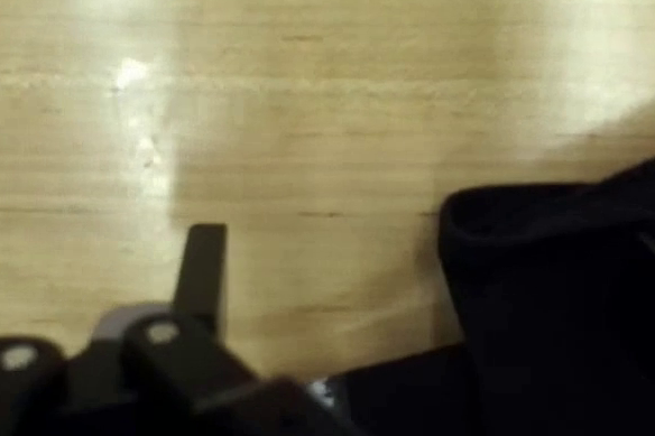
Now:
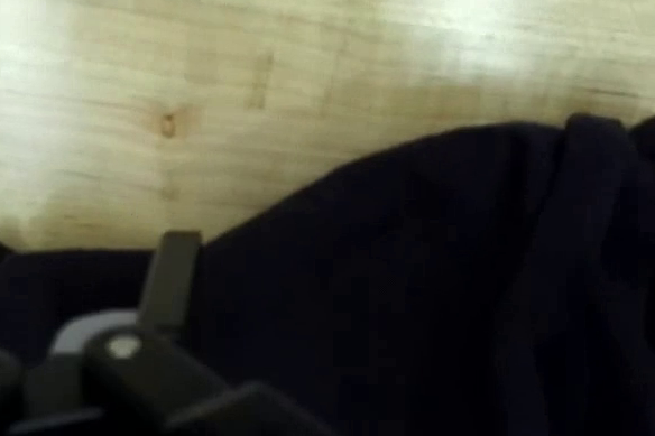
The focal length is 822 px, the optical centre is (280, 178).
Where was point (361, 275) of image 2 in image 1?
out of view
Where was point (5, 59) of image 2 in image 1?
[586, 102]
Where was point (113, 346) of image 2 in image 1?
on the gripper
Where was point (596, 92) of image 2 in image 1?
out of view
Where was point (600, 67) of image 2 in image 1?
out of view
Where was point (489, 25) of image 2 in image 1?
out of view
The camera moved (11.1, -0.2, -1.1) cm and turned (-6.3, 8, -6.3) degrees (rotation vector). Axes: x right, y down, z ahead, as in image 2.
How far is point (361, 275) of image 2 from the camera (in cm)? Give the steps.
Same point in image 1: out of view, so can't triangulate
Estimated depth ≈ 19.9 cm
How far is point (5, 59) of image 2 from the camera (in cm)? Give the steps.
Same point in image 1: (586, 102)
Lens distortion: small
Without the rotation = (586, 102) rotated by (6.3, -8, 6.3) degrees = (475, 42)
Shift in x = 475 − 5 = 470 px
Pixels from centre = 475 − 280 = 195 px
Depth = (focal length × move right − pixels from centre × move ahead) ÷ shift = (822 × 11.1 − 195 × (-1.1)) ÷ 470 = (9124.2 − (-214.5)) ÷ 470 = 9338.7 ÷ 470 = 19.9 cm
